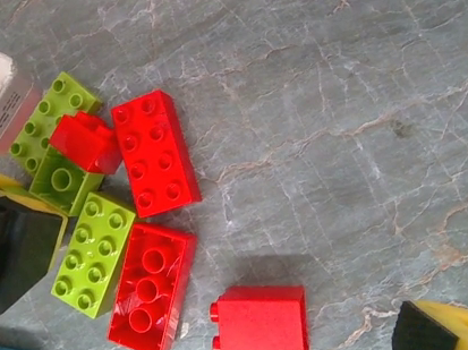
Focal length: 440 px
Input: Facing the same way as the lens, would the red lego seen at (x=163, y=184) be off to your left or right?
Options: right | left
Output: left
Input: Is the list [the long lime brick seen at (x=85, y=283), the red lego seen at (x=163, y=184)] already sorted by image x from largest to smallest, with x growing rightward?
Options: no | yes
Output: no
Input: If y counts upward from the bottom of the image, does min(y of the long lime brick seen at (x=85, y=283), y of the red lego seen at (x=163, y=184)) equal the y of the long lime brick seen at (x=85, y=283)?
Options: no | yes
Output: yes
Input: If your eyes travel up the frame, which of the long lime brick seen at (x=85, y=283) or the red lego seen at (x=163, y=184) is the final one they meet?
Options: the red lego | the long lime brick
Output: the red lego
